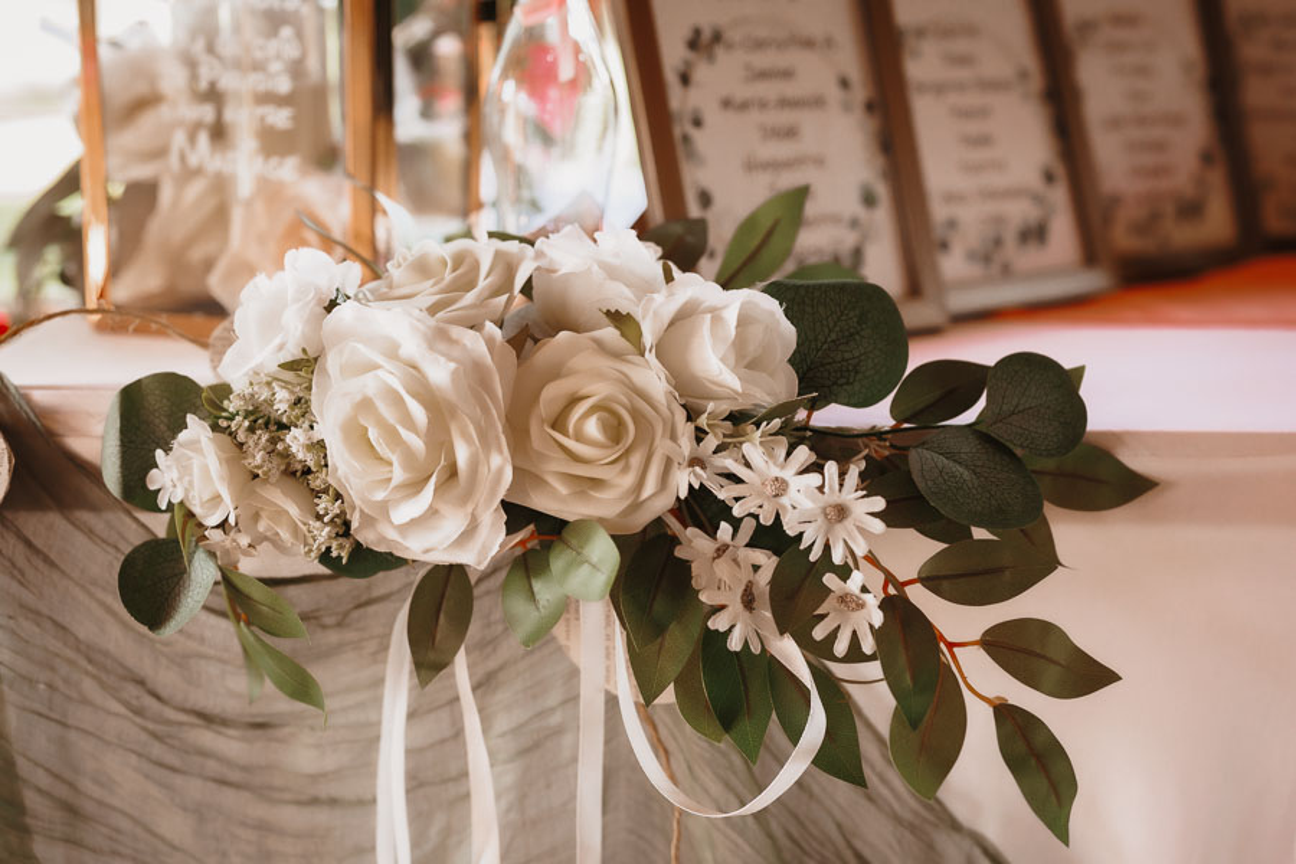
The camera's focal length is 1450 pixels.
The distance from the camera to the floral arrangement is 19.5 inches.
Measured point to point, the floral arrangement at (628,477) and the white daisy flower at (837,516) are 2.8 inches apart.
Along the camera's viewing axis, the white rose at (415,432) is 19.0 inches out.
